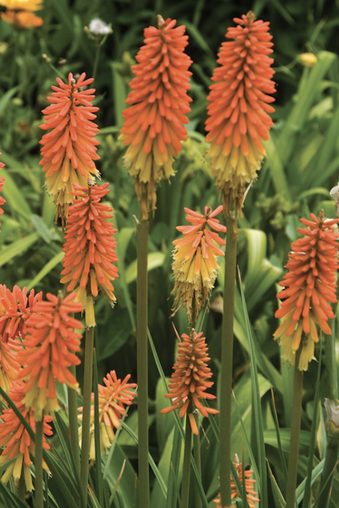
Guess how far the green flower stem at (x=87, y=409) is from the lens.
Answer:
about 98.0 cm
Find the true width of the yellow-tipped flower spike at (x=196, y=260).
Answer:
about 4.3 cm
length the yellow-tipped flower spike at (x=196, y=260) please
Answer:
about 11.1 cm
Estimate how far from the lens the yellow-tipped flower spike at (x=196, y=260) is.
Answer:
about 101.3 cm
